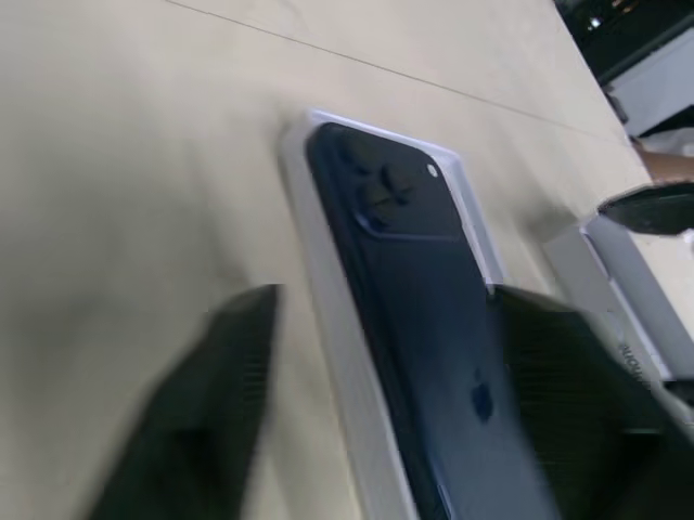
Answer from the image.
> the camera and pixel (43,362) more than 0.12 m apart?
(a) Yes
(b) No
(b) No
> Judging by depth only, is pixel (658,319) nearer to the viewer than pixel (43,497)?
(a) Yes
(b) No
(b) No
> is the camera less than 0.2 m away from pixel (349,167)
(a) Yes
(b) No
(a) Yes
